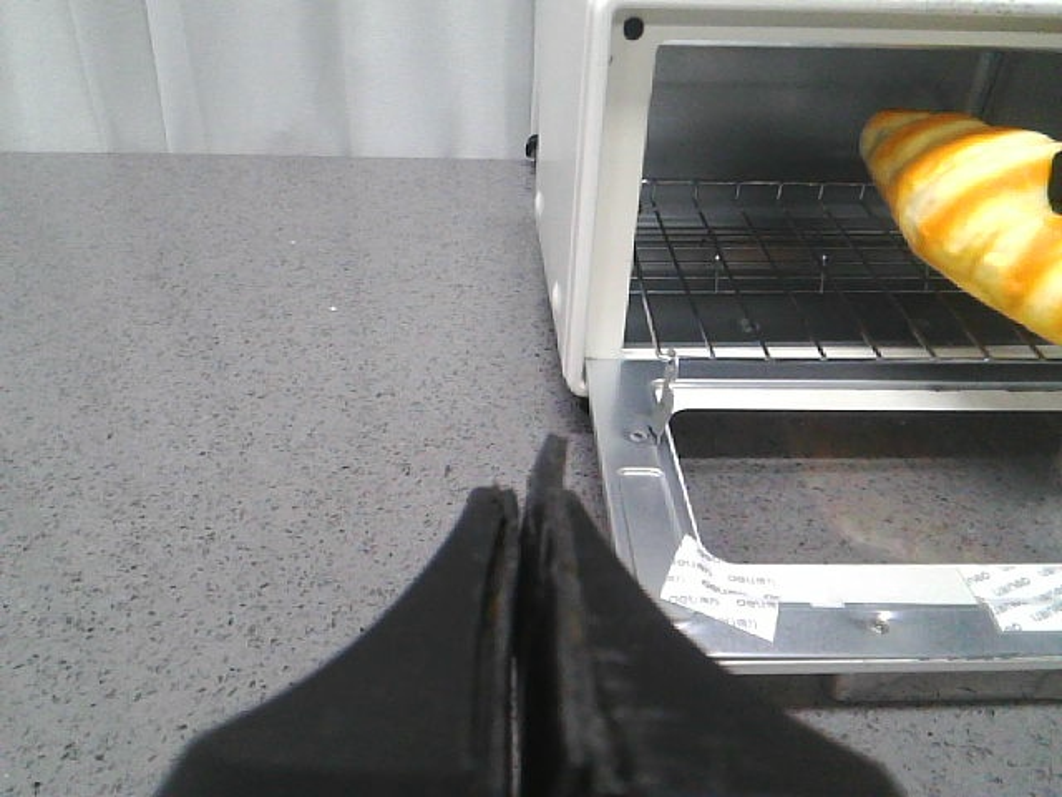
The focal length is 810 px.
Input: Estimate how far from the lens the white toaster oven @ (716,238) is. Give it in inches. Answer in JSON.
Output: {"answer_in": 20.6}
